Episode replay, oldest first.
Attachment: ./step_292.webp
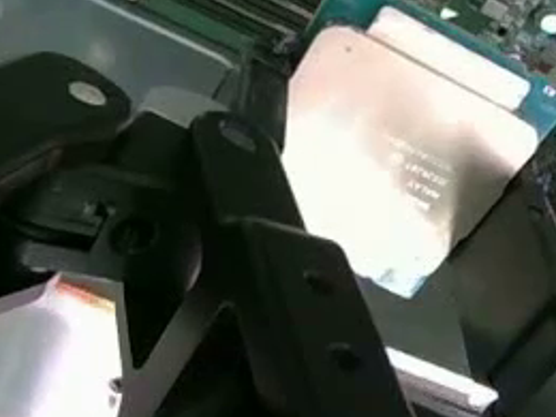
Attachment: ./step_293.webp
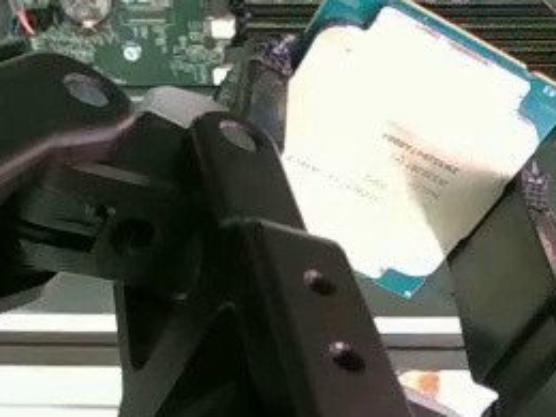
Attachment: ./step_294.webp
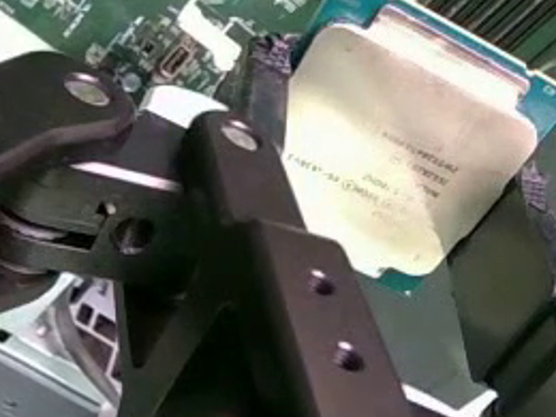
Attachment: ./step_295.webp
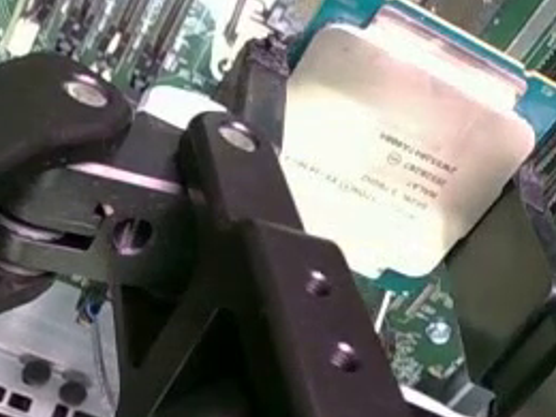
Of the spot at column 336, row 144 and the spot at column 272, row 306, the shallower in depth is the spot at column 272, row 306.
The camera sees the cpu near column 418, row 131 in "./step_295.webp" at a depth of 142mm.
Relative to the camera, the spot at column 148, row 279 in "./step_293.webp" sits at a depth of 113mm.
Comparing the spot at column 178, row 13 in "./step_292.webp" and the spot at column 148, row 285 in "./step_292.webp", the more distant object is the spot at column 178, row 13 in "./step_292.webp".
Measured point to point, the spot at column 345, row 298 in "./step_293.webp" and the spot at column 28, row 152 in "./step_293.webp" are 38mm apart.
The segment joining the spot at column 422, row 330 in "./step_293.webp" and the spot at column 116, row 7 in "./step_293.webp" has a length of 189mm.
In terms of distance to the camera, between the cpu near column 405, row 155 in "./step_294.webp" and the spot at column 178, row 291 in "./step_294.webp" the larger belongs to the cpu near column 405, row 155 in "./step_294.webp".
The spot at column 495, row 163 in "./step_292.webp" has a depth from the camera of 150mm.
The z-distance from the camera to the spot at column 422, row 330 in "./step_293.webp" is 226mm.
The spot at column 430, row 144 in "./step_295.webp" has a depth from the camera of 143mm.
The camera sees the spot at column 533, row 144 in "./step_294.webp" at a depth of 146mm.
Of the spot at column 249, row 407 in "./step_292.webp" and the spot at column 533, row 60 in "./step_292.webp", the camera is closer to the spot at column 249, row 407 in "./step_292.webp".
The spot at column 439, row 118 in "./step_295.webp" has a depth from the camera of 141mm.
